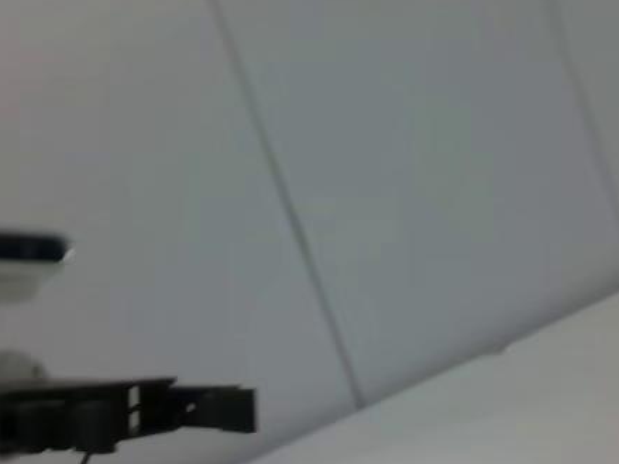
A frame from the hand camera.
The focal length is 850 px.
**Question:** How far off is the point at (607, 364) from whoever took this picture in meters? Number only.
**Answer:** 0.799

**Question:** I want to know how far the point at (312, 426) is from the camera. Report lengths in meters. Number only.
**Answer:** 0.925

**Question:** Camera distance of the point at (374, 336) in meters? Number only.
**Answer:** 0.941

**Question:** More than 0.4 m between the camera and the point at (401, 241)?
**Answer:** yes

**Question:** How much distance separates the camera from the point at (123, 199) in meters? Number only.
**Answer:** 0.848

